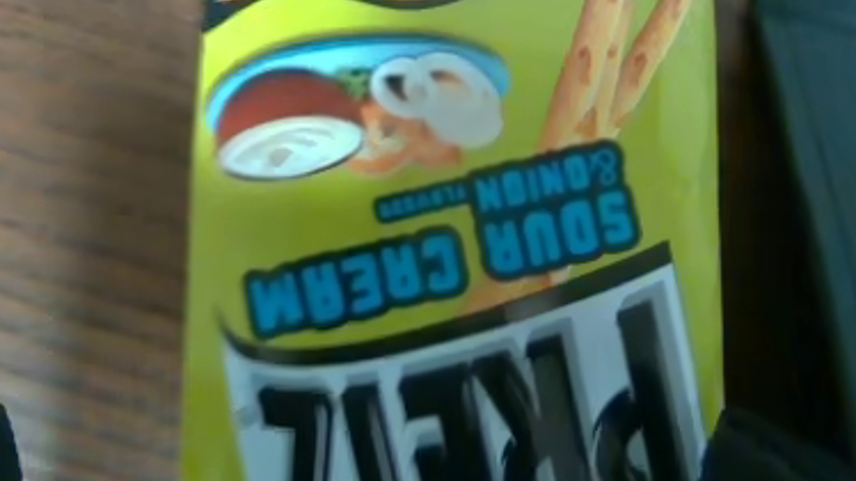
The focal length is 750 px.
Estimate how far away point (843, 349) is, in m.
0.13
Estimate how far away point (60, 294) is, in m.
0.13
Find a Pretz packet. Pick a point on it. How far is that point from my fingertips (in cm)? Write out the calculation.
Where the fingertips would meet: at (346, 448), depth ~ 9.5 cm
Pretz packet: at (456, 392), depth ~ 9.7 cm
Forward = object depth - fingertip depth = 9.7 - 9.5 = 0.2 cm
Right of the fingertips ~ 1.4 cm
Down from the fingertips ~ -0.7 cm
Total distance = sqrt(forward**2 + right**2 + down**2) = sqrt(0.2**2 + 1.4**2 + (-0.7)**2) = 1.6 cm
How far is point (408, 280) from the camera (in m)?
0.10
